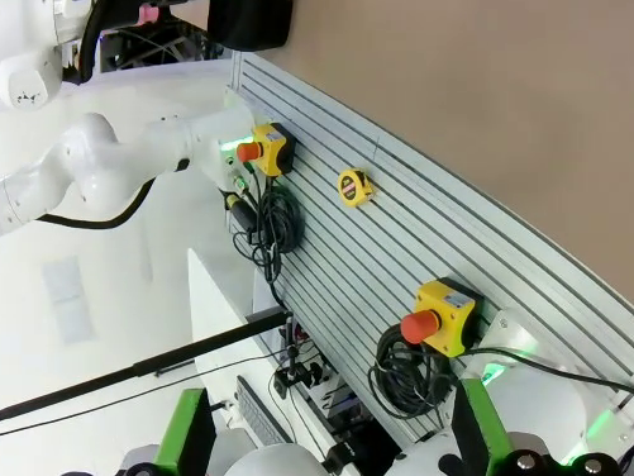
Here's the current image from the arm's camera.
Prompt: For this image, determine the depth of the spot at (213,225). Report lengths in centimeters. Number only.
Response: 239.0

Prompt: For this image, determine the depth of the spot at (358,272). Report lengths in centimeters. Number only.
Response: 80.7

Prompt: For this image, determine the depth of the spot at (84,446). Report lengths in centimeters. Number only.
Response: 216.2

Prompt: For this image, determine the depth of the spot at (162,128). Report lengths in centimeters. Number only.
Response: 89.6

